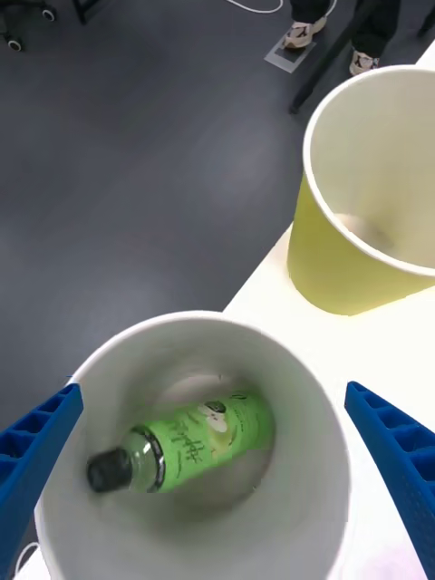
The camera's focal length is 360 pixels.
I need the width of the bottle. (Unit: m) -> My estimate is 0.061 m.
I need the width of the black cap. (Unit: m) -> My estimate is 0.039 m.
